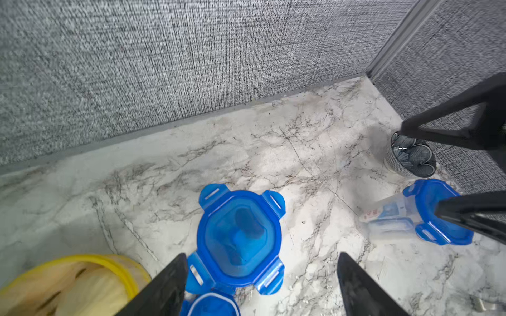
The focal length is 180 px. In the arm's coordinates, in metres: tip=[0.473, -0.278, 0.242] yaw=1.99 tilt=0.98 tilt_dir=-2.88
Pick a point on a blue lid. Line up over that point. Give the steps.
Blue lid: at (234, 259)
Where the gripper would land: (239, 261)
Gap right in the image ≈ -0.005 m
Gap up in the image ≈ 0.002 m
Image right, in the arm's axes = (cos(yaw), sin(yaw)) = (cos(1.99), sin(1.99)) = (-0.407, 0.913)
Image up, in the arm's axes = (-sin(yaw), cos(yaw)) = (-0.913, -0.407)
Move = gap right · image right + gap up · image up = -0.005 · (-0.407, 0.913) + 0.002 · (-0.913, -0.407) = (0.000, -0.005) m
Goal = tip + move = (0.473, -0.278) + (0.000, -0.005) = (0.473, -0.283) m
Length of the move = √(0.000² + (-0.005)²) = 0.005 m
Already lined up (within 0.02 m)? 0.005 < 0.02, so yes
